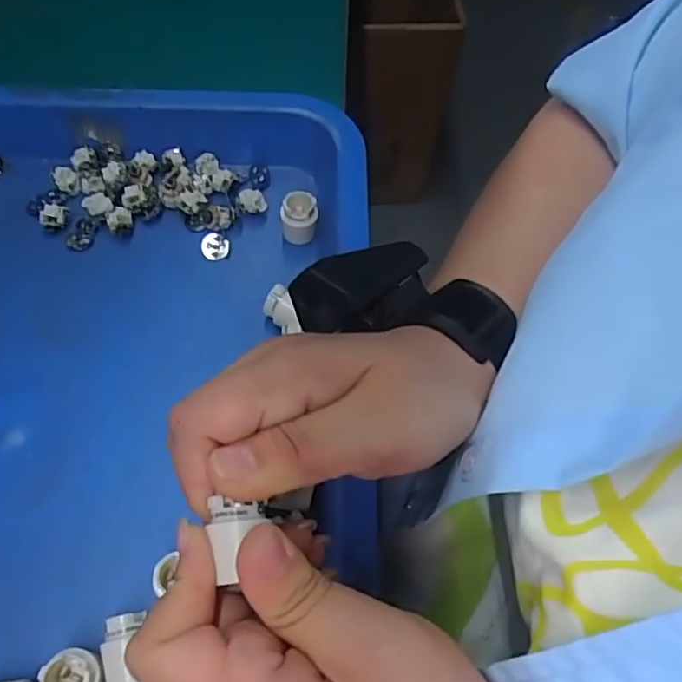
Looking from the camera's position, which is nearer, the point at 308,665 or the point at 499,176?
the point at 308,665

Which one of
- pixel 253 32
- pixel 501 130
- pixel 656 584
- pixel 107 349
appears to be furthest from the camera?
pixel 501 130

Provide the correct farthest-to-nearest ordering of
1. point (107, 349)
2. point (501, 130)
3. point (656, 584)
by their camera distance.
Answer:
point (501, 130) > point (107, 349) > point (656, 584)

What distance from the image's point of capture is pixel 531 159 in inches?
12.89

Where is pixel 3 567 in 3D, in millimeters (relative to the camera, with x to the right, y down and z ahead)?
(-150, 101, 259)

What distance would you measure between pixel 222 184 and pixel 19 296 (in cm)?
13.5

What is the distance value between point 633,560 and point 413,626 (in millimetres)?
62

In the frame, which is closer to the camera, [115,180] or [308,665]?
[308,665]

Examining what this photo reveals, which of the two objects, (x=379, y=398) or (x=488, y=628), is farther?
(x=488, y=628)

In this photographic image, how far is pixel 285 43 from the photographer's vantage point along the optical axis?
60.0cm

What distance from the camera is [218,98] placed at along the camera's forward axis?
37.0 centimetres

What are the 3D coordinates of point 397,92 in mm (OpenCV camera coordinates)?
(104, -463, 1160)

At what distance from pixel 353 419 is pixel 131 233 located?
0.23m

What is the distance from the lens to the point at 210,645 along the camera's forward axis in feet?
0.53

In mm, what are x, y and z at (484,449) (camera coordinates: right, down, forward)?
(48, 37, 207)

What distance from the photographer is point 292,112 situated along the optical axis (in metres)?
0.37

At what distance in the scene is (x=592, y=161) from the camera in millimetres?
300

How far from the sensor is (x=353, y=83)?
3.616 ft

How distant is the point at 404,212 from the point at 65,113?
104.0 cm

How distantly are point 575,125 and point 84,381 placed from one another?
0.28 metres

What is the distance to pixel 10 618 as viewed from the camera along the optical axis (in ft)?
0.82

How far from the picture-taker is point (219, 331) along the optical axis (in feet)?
1.08

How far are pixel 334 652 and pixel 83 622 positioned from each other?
0.464 feet
